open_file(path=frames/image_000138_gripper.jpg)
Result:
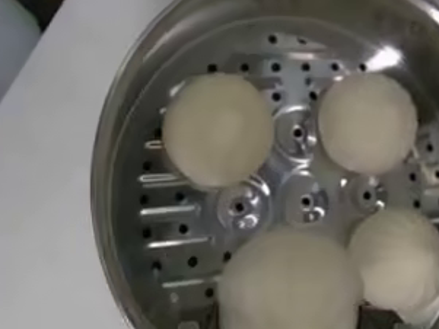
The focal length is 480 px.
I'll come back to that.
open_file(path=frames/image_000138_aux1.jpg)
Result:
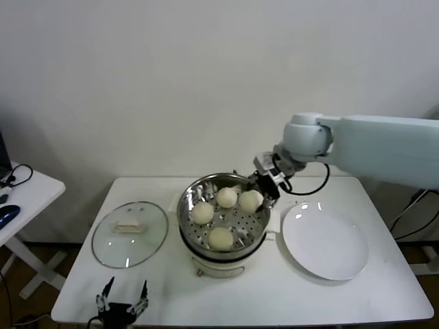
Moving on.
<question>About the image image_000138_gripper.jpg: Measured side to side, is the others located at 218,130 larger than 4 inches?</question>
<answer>No</answer>
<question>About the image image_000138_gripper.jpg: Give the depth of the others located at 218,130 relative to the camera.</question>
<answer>I'd estimate 12 inches.</answer>
